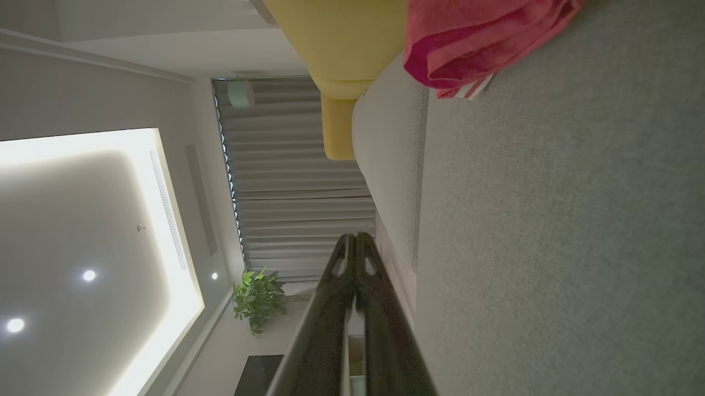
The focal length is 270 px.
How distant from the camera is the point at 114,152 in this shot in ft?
7.753

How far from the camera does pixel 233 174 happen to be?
370.3 centimetres

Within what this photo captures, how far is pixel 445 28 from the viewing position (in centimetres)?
13.3

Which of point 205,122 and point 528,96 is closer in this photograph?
point 528,96

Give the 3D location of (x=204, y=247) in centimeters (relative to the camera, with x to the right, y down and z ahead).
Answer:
(-198.2, 37.0, 359.8)

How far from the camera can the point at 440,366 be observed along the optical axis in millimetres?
309

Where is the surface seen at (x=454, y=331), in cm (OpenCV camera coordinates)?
(10.0, 11.1, 26.7)

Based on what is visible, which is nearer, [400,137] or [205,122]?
[400,137]

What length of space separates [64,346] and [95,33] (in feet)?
7.075

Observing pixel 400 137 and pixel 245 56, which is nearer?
pixel 400 137

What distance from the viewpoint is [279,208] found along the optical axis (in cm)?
388.4

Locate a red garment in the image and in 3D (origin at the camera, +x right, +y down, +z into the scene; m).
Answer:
[473, 38], at (0.062, -0.093, 0.136)

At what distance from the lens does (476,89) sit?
0.204 m

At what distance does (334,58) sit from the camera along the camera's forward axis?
2.956ft

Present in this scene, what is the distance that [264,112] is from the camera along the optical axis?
344.3 centimetres

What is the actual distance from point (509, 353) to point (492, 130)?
0.157 metres

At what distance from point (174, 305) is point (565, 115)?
3914 mm

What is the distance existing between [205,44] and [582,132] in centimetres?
229.6
